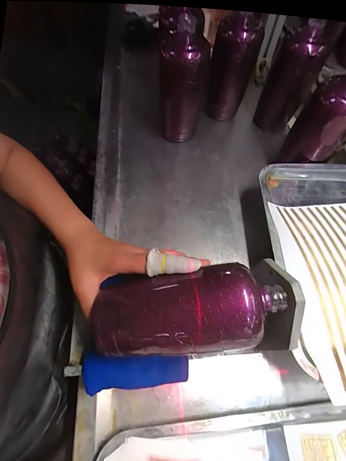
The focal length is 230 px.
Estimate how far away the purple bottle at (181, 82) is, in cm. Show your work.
Opposite edges: (184, 6), (185, 141)
True size ≈ 24.4 cm
Apparent size = sqrt((185 - 184)^2 + (141 - 6)^2) = 135 px
Depth = focal length * true size / apparent size = 230 * 24.4 / 135 = 41.6 cm
